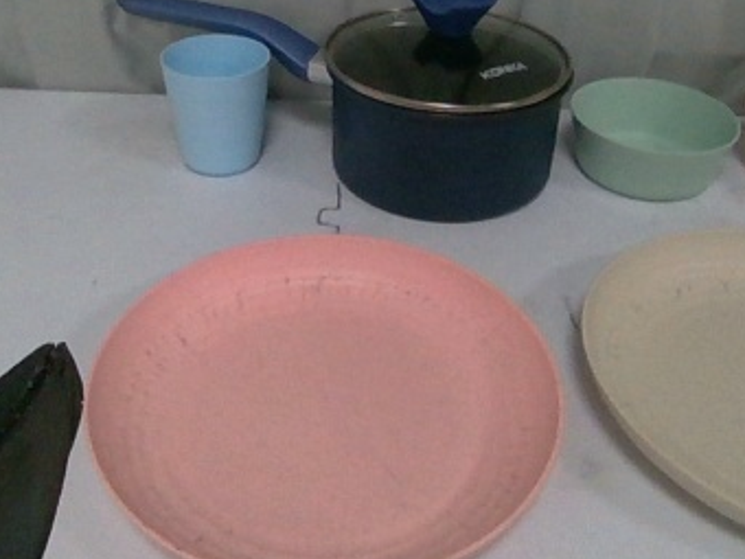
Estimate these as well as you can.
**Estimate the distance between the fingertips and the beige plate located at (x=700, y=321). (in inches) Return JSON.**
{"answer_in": 17.6}

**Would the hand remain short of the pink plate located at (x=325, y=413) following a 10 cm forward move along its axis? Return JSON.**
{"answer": true}

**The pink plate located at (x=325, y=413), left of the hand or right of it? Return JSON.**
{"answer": "left"}

